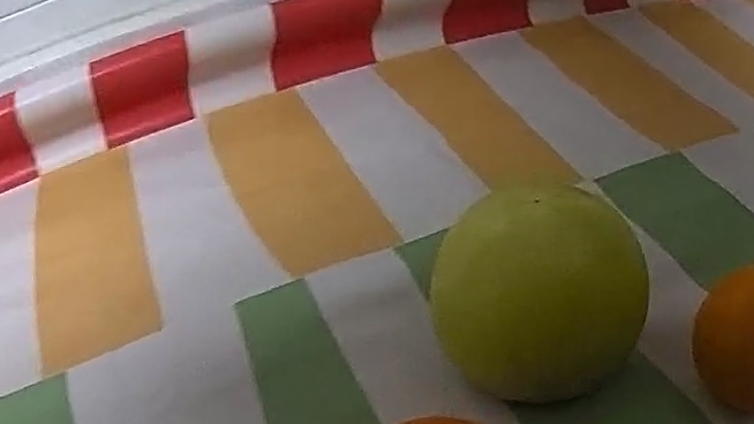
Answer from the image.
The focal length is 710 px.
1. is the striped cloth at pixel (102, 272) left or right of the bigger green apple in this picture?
Left
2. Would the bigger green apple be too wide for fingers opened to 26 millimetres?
Yes
